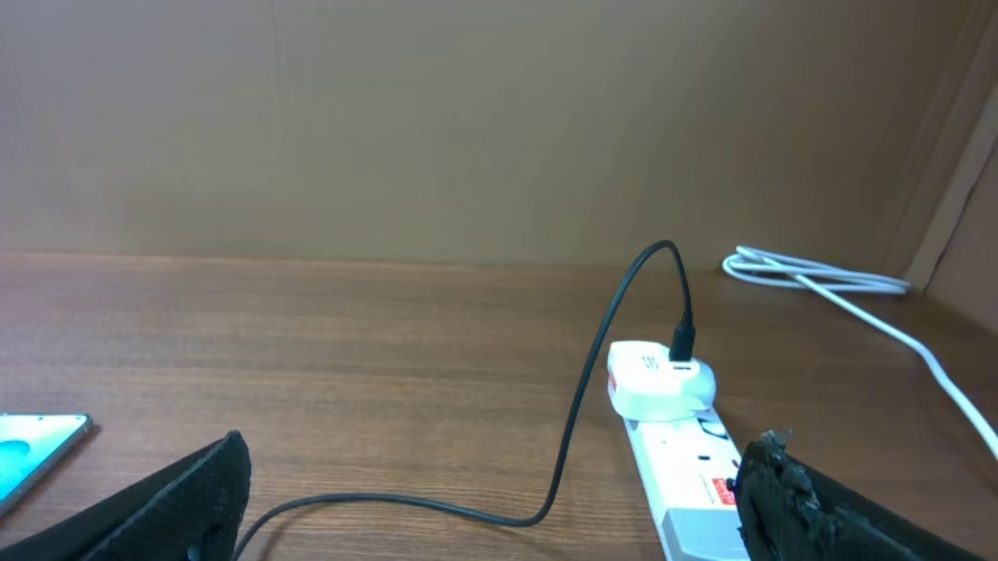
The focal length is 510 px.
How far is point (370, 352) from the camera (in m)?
0.456
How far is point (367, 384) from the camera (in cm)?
41.3
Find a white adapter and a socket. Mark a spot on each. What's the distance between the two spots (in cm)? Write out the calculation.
White adapter: pixel (658, 379), depth ≈ 34.4 cm
Socket: pixel (694, 460), depth ≈ 31.7 cm
Gap across the image ≈ 4.8 cm
Depth gap = 34.4 - 31.7 = 2.7 cm
Distance = √(gap across the image² + depth gap²) = √(4.8² + 2.7²) = 5.5 cm
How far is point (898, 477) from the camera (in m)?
0.345
